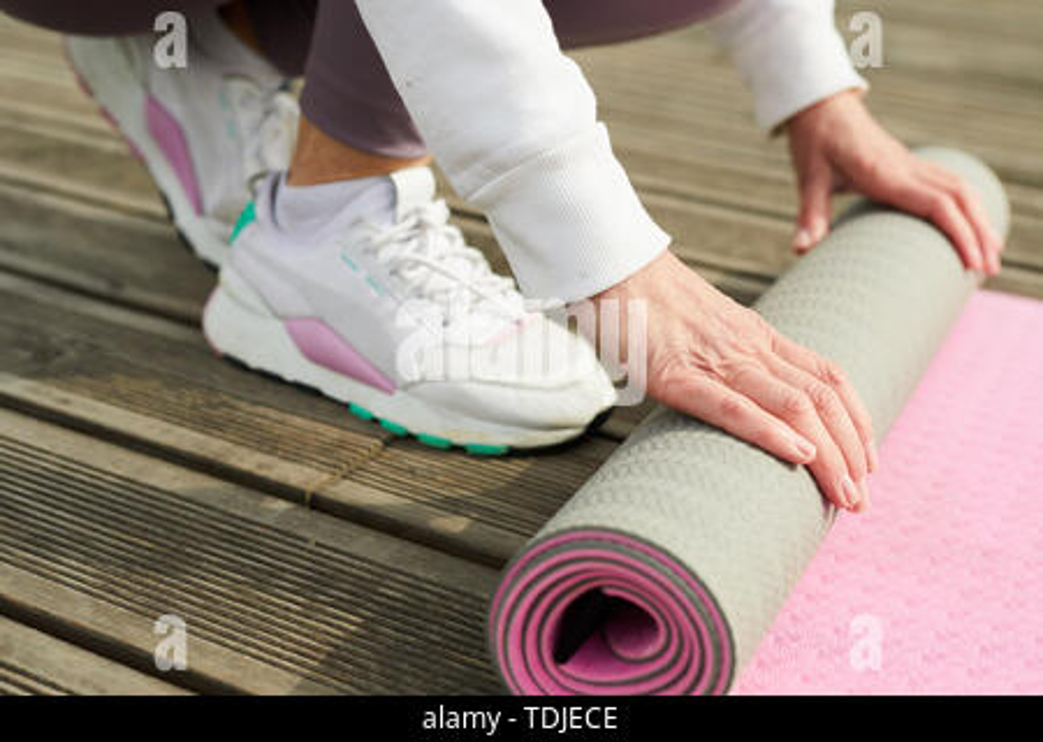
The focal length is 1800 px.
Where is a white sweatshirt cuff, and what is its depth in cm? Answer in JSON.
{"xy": [571, 221], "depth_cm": 105.1}
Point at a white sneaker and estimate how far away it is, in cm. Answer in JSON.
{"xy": [404, 325], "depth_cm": 127.2}
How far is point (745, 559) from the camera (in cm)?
97.5
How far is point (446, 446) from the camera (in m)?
1.267
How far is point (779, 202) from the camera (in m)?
1.767
